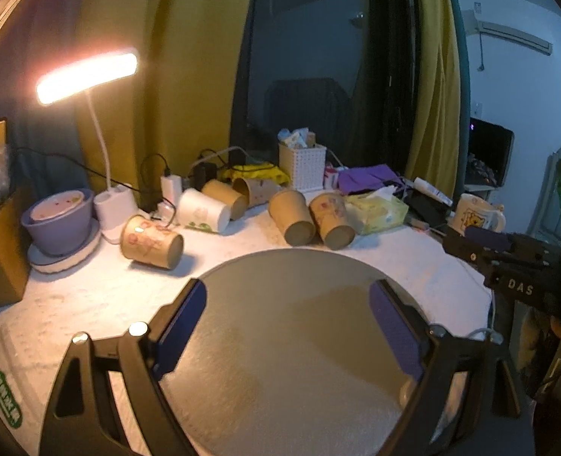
What's the range from the camera to the printed cup at (152, 242)?
I'd say 27.6 cm.

